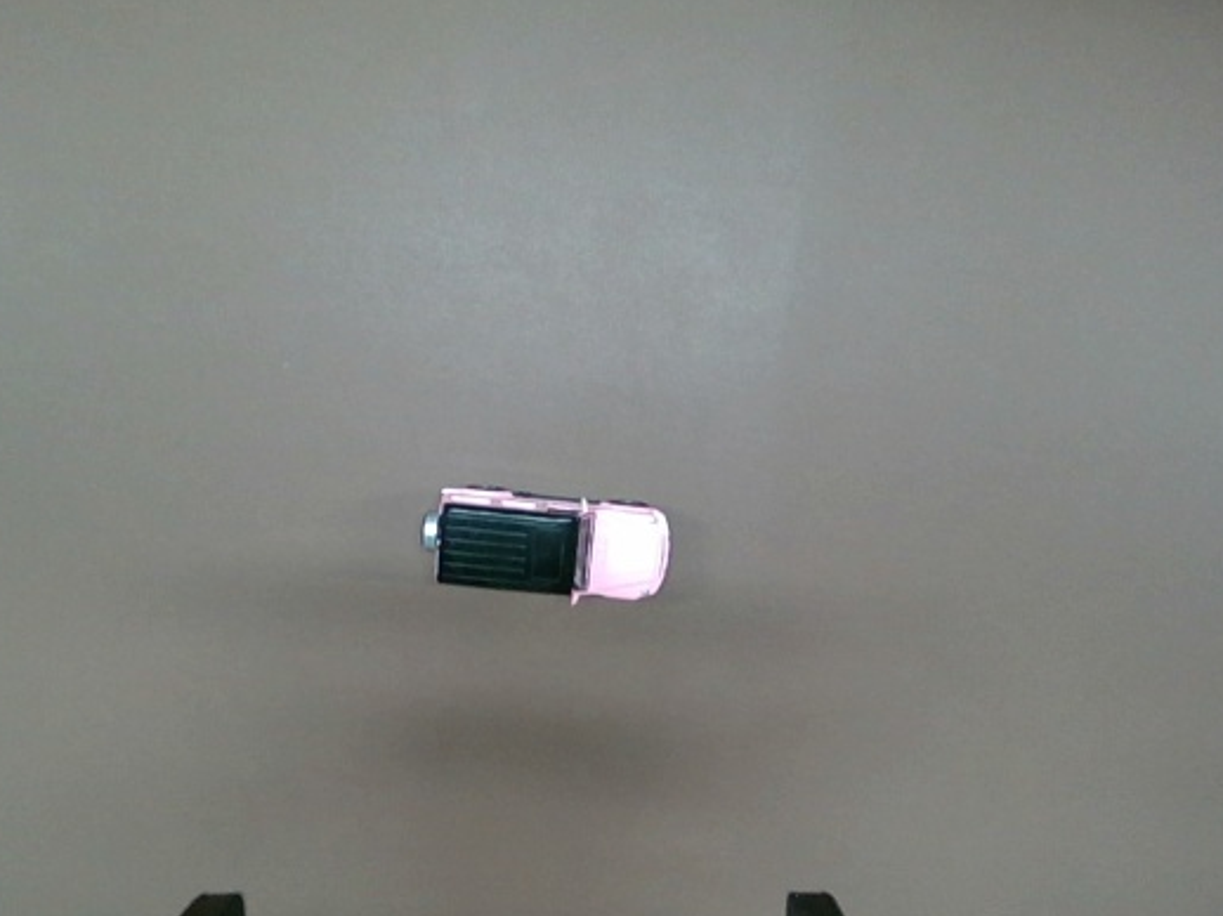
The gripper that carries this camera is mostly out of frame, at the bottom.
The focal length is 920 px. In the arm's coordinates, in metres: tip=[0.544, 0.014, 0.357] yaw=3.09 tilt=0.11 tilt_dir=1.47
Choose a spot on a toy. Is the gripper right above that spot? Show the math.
Toy: at (544, 544)
Spot straight below the gripper: (559, 563)
Error right in the image: about -0.008 m
Error up in the image: about 0.011 m
Image right, in the arm's axes = (cos(yaw), sin(yaw)) = (cos(3.09), sin(3.09)) = (-0.999, 0.052)
Image up, in the arm's axes = (-sin(yaw), cos(yaw)) = (-0.052, -0.999)
Move = error right * image right + error up * image up = -0.008 * (-0.999, 0.052) + 0.011 * (-0.052, -0.999) = (0.007, -0.011) m
New position = tip + move = (0.544, 0.014) + (0.007, -0.011) = (0.551, 0.003) m
Distance to move = sqrt(0.007^2 + (-0.011)^2) = 0.013 m
Lined up (within 0.02 m)? 0.013 < 0.02, so yes
